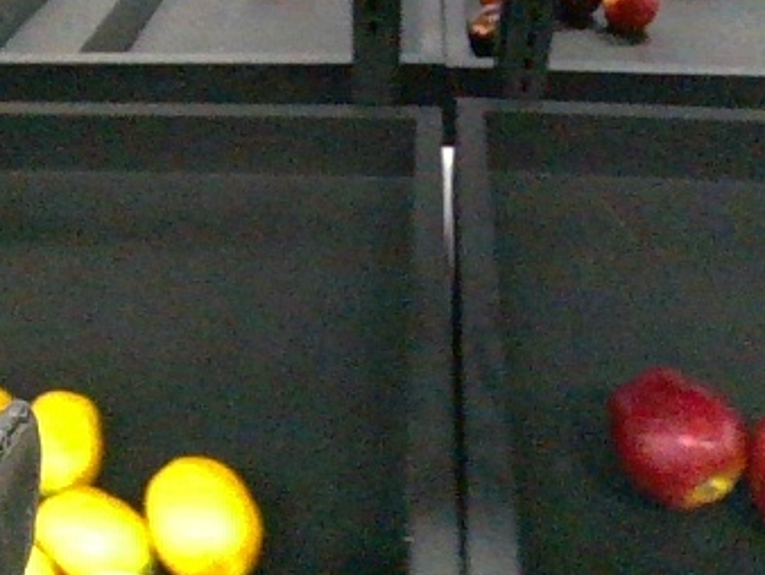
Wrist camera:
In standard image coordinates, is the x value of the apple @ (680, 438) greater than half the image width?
yes
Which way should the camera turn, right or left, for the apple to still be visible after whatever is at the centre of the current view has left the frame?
right
